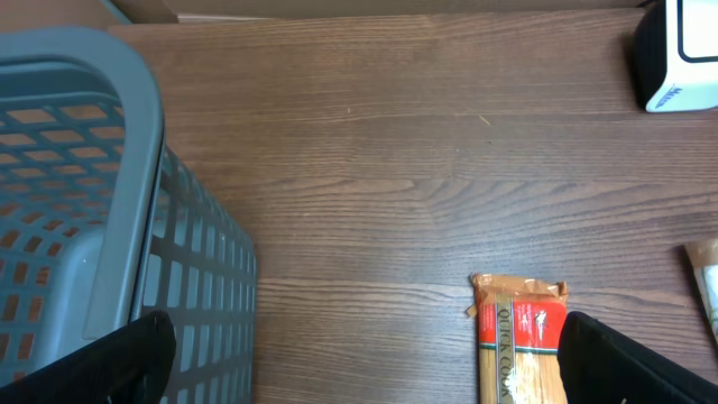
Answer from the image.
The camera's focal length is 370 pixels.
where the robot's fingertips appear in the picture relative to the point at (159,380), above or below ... Above.
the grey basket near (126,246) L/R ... Left.
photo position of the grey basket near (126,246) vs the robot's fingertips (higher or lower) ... Higher.
